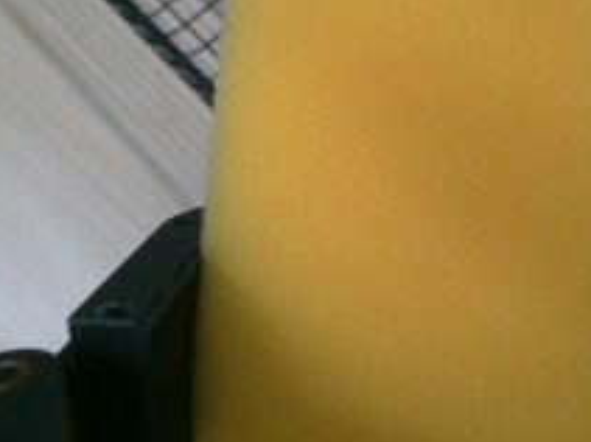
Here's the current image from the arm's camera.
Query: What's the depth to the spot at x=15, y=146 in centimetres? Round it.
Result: 26cm
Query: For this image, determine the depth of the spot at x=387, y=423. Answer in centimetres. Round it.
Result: 7cm
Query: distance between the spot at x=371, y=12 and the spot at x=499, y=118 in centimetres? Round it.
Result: 2cm
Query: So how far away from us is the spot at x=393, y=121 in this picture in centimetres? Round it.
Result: 7cm
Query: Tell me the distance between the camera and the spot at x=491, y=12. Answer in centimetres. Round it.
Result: 7cm
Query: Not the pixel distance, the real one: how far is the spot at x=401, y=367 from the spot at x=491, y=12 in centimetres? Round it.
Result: 5cm
